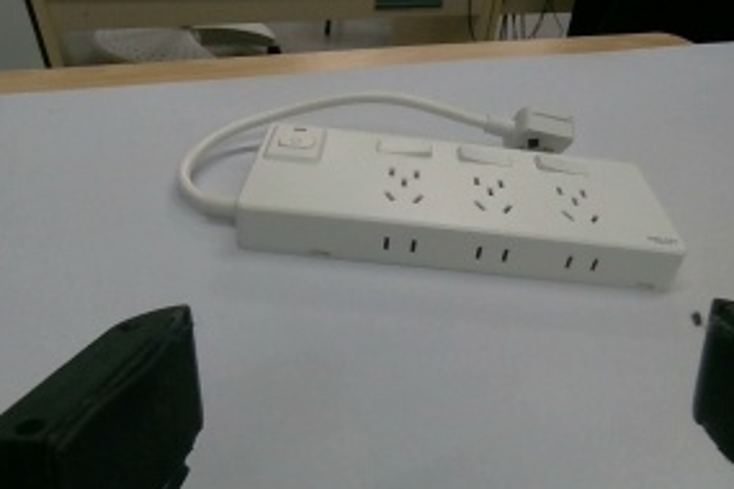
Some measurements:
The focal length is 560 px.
Query: What is the maximum extent of the power strip at (354,196)?
Result: Around 8.3 inches, longest side.
Query: Looking at this photo, what's the depth of the square power button at (294,145)?
Result: It's about 11.5 inches away.
Query: Tell me how far into the scene the power strip at (354,196) sits, measured from the camera.
Result: I'd say 10.5 inches.
